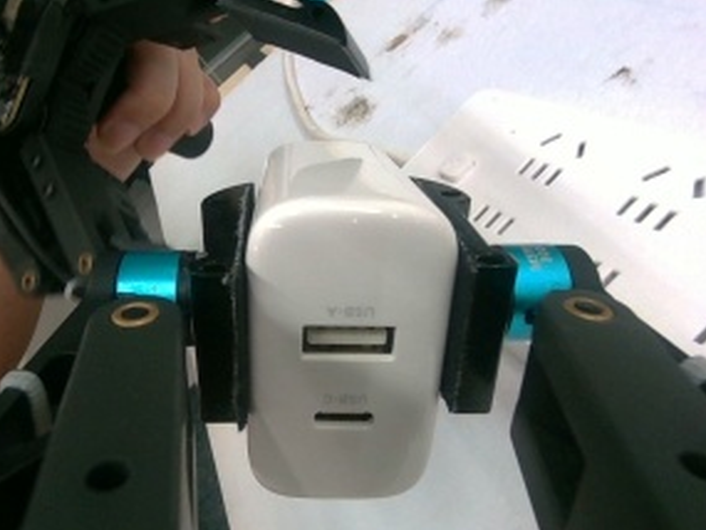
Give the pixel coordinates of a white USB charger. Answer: (x=345, y=318)
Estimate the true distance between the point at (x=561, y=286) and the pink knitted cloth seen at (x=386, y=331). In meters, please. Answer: I can't find the pink knitted cloth in this picture.
